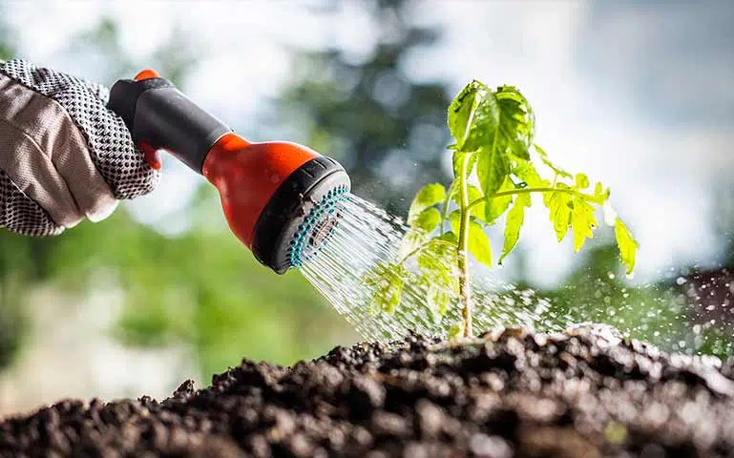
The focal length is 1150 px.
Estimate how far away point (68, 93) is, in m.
0.680
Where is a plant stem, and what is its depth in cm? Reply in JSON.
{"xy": [464, 250], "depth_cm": 66.3}
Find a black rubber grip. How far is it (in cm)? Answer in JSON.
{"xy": [166, 119], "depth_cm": 68.0}
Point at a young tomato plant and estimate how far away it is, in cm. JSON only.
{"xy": [482, 204], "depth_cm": 68.1}
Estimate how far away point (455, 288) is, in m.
0.661
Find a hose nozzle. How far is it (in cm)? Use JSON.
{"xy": [240, 171], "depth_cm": 64.3}
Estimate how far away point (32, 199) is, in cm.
69.1
